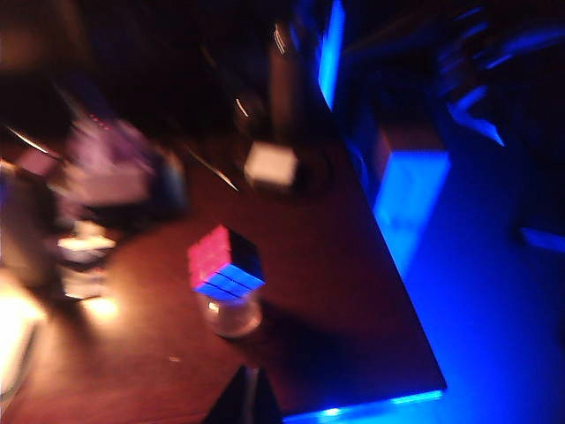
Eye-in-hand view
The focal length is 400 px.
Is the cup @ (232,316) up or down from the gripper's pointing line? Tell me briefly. Go down.
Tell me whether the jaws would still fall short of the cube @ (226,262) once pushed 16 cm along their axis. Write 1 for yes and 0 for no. 1
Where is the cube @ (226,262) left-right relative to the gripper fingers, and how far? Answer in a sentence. Lining my fingers up with the cube @ (226,262) takes a sideways move of 6 cm to the left.
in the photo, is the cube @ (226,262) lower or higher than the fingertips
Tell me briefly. In the photo, the cube @ (226,262) appears higher than the fingertips.
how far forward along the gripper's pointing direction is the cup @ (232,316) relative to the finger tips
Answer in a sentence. In the gripper's forward direction, the gap from the tips to the cup @ (232,316) measures 31 cm.
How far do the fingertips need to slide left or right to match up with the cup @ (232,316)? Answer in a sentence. Measured left/right from the fingertips, the cup @ (232,316) sits 6 cm to the left.
